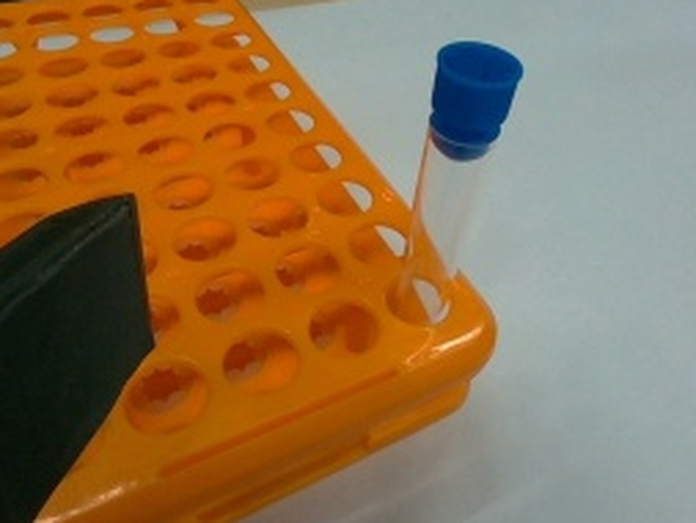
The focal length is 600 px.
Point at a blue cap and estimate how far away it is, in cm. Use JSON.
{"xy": [477, 75], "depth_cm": 11.5}
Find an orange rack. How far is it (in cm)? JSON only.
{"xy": [125, 92], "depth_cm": 23.5}
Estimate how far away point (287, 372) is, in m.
0.145
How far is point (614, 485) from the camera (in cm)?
17.8
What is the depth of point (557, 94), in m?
0.345
